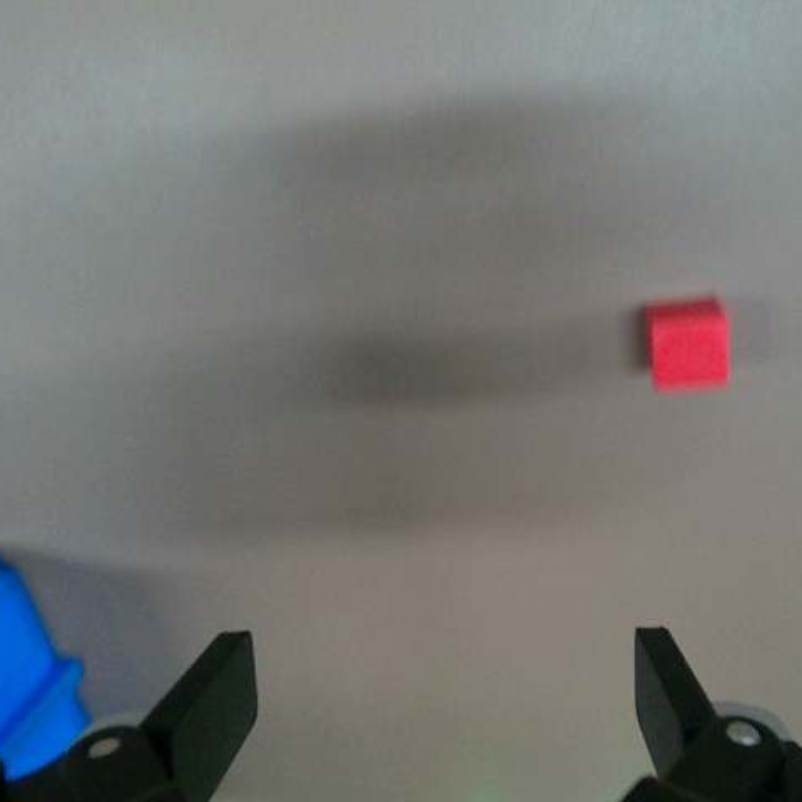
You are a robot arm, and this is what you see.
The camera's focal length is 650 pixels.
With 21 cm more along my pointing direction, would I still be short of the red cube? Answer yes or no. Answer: no
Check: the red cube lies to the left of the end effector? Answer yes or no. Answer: no
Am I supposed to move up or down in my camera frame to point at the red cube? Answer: Needs to go up.
